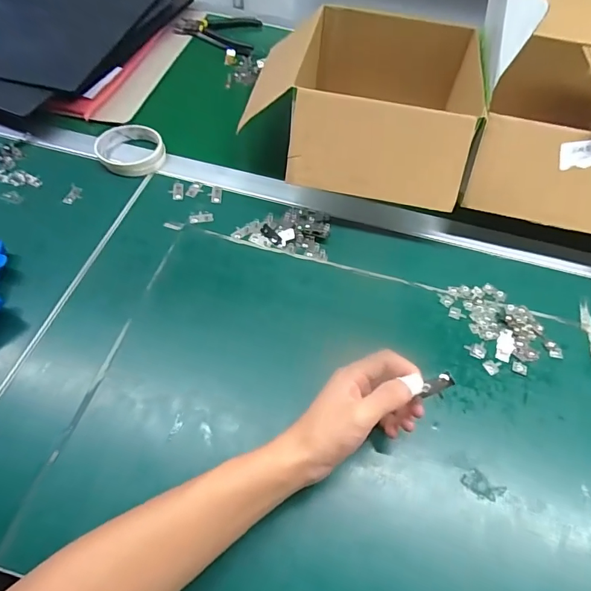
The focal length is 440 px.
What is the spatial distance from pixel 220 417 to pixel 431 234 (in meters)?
0.34

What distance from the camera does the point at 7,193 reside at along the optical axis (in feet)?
1.78

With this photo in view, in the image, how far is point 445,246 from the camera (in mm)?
547

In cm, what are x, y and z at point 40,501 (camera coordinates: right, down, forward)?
(-21.4, 17.2, 36.4)

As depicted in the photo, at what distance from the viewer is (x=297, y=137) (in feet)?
1.63

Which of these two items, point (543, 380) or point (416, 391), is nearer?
point (416, 391)

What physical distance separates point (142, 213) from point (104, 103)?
0.24 metres

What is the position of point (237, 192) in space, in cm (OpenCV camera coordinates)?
(-7.6, -13.7, 57.8)

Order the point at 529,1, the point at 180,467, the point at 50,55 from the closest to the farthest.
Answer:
the point at 180,467
the point at 529,1
the point at 50,55

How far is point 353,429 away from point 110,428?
0.745ft

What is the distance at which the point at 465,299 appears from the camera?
0.50 m

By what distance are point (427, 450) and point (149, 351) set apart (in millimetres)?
284

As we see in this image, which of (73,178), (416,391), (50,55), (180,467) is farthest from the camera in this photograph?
(50,55)

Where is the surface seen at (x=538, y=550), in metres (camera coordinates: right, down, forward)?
(0.203, 0.213, 0.363)

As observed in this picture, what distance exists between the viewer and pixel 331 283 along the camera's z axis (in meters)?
0.49

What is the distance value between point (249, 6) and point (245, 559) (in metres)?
1.13

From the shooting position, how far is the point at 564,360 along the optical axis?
464mm

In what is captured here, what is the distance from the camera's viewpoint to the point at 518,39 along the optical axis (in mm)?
446

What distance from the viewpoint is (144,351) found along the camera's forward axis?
0.44 metres

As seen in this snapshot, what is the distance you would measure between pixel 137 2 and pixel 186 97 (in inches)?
9.22

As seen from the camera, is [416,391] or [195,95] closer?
[416,391]

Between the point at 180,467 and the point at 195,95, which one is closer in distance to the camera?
the point at 180,467

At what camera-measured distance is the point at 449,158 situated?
48.8 centimetres
